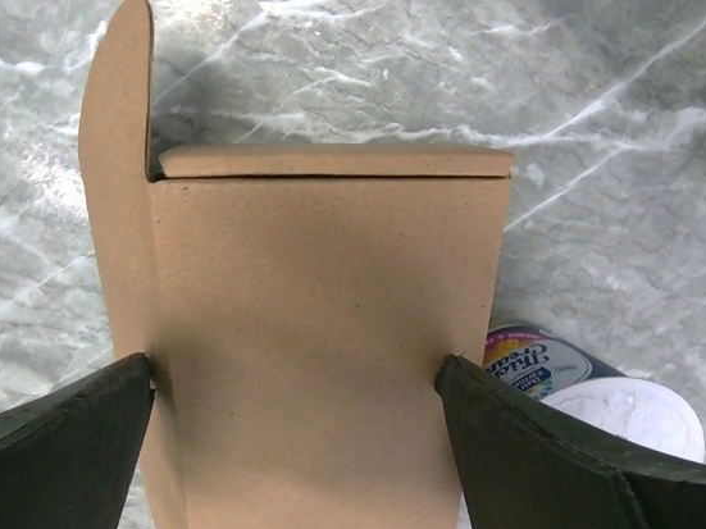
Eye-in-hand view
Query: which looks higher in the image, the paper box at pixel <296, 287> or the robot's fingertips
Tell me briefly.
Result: The paper box at pixel <296, 287> is higher in the image.
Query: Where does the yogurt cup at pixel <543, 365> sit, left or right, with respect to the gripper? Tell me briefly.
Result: The yogurt cup at pixel <543, 365>? right.
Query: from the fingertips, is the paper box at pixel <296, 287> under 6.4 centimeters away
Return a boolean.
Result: true
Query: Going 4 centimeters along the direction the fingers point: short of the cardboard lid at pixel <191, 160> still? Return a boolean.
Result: false
